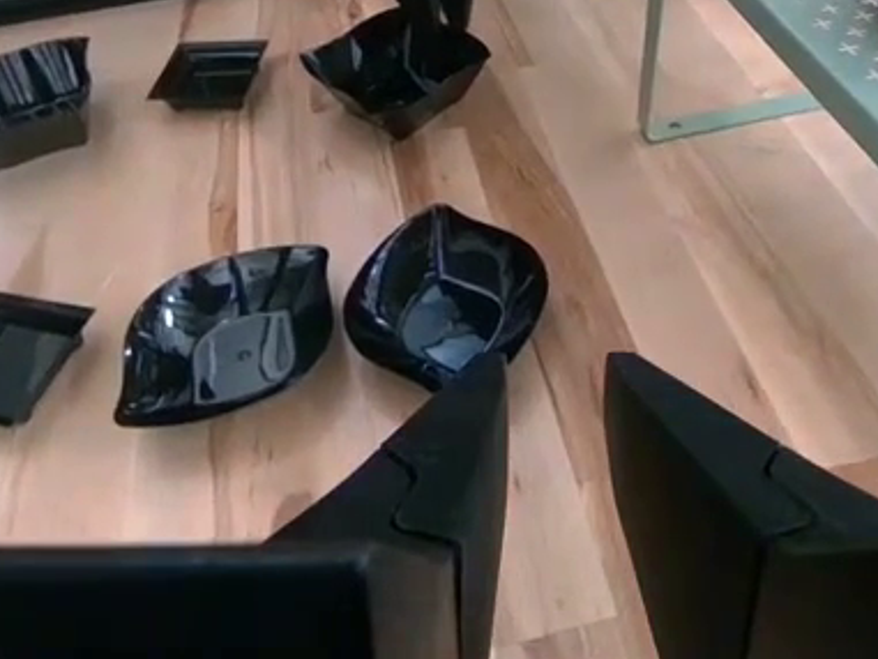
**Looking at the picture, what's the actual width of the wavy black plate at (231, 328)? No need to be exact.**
roughly 0.09 meters

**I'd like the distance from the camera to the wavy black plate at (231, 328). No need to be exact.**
roughly 0.32 meters

